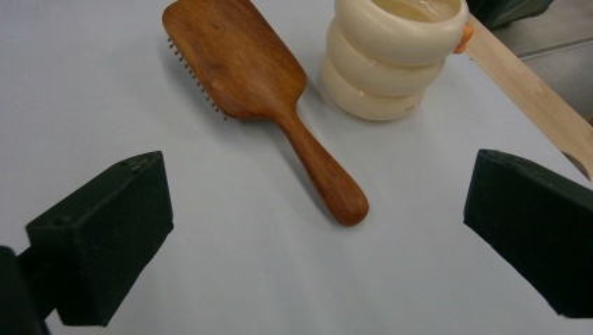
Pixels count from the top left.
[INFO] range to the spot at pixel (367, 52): 8.9 in
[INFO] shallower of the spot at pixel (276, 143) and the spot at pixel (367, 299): The spot at pixel (367, 299)
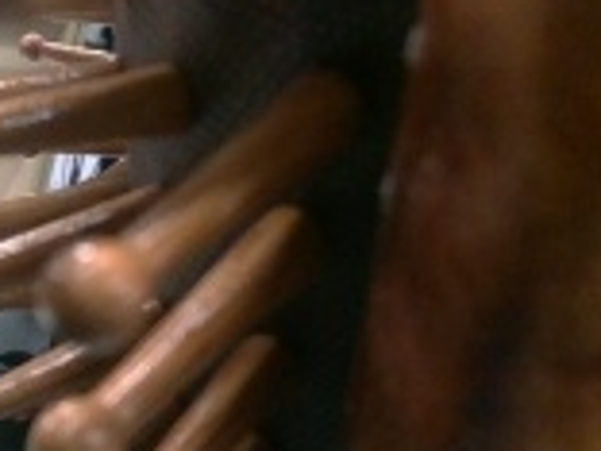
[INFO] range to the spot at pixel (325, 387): 2.7 in
